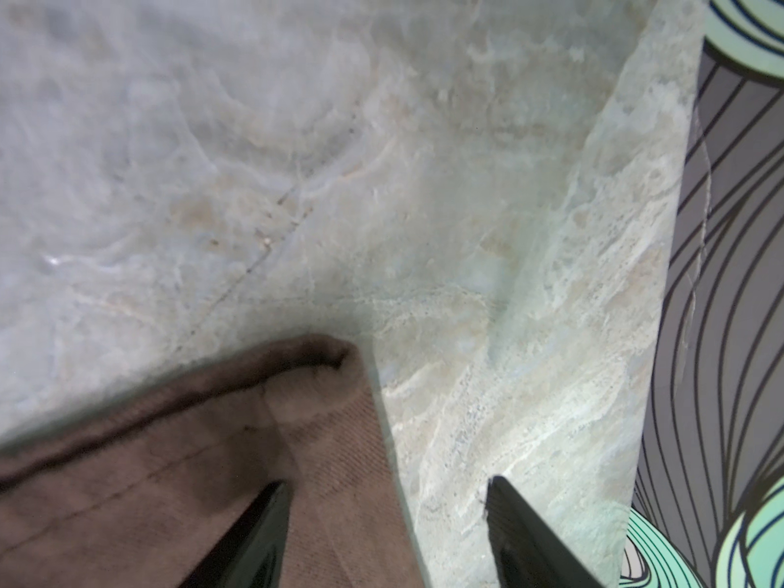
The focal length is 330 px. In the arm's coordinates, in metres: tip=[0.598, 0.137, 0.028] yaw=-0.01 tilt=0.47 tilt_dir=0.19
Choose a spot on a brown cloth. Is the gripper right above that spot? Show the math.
Brown cloth: at (113, 503)
Where the gripper would land: (364, 459)
Offset right in the picture ≈ -0.061 m
Offset up in the picture ≈ 0.014 m (measured parallel to the ground, though from here the point appears below the landing spot)
Picture right, in the arm's axes = (cos(yaw), sin(yaw)) = (cos(-0.01), sin(-0.01)) = (1.000, -0.010)
Picture up, in the arm's axes = (-sin(yaw), cos(yaw)) = (0.010, 1.000)
Move = offset right × picture right + offset up × picture up = -0.061 × (1.000, -0.010) + 0.014 × (0.010, 1.000) = (-0.061, 0.015) m
Target = tip + move = (0.598, 0.137) + (-0.061, 0.015) = (0.537, 0.152) m
Distance to move = √((-0.061)² + 0.015²) = 0.063 m
Lined up (within 0.02 m)? 0.063 ≥ 0.02, so no
